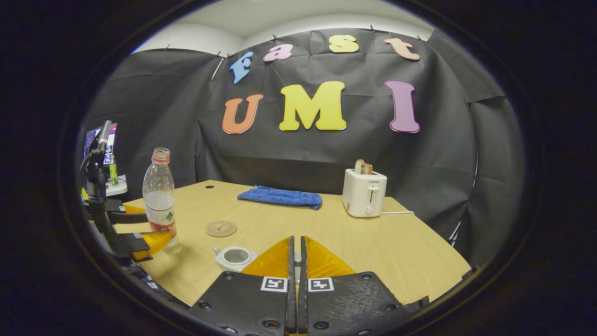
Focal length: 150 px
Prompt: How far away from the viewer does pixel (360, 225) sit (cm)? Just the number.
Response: 39.6

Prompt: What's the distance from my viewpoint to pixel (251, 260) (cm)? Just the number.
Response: 17.1

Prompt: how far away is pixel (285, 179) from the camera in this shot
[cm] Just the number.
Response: 78.2

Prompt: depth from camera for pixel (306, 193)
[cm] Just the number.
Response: 66.6

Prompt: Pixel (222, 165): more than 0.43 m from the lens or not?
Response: Yes

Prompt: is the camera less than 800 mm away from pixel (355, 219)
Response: Yes

